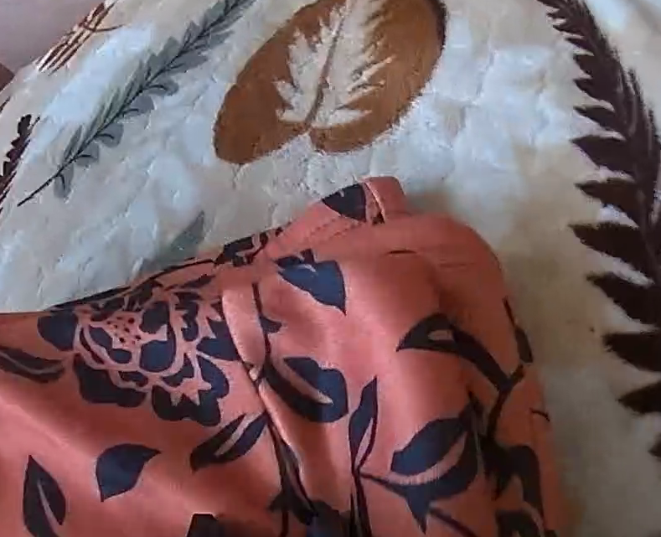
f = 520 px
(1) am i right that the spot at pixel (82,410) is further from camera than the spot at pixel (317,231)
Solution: Nope
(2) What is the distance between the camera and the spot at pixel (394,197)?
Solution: Roughly 16.6 centimeters
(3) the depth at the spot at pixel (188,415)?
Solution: Roughly 12.4 centimeters
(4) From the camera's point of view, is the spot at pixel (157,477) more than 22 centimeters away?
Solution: Nope
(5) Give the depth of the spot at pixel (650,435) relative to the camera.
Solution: Roughly 11.6 centimeters
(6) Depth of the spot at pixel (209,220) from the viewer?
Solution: Roughly 21.7 centimeters
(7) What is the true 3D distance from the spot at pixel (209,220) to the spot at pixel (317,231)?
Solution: Roughly 7.2 centimeters
